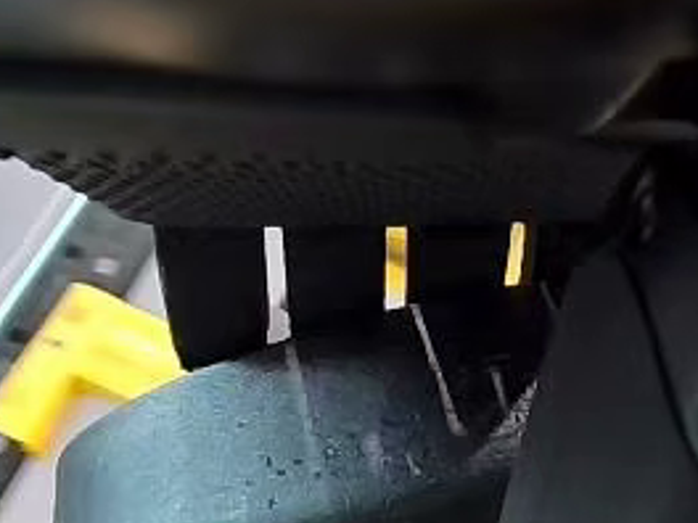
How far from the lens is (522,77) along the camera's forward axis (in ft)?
0.17

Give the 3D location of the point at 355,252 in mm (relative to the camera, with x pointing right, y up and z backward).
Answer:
(1, 1, -111)

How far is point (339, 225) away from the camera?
9.8 centimetres

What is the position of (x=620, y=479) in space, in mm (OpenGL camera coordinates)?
(20, -16, -58)

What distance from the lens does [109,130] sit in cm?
6.1

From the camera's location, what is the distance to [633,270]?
58 mm

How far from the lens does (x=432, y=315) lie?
113mm

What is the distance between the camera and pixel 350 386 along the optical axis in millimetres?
108

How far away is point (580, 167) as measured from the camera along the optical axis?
67 millimetres

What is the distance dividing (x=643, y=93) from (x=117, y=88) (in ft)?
0.12

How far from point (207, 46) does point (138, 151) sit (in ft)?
0.04

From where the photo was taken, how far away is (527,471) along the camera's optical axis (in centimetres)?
7.4

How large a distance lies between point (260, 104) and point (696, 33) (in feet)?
0.09

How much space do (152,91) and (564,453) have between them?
0.140ft

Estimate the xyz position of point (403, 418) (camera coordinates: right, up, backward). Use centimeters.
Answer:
(0.7, -2.1, -10.2)

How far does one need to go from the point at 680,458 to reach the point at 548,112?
2.5 centimetres

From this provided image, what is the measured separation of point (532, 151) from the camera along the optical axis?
66 mm
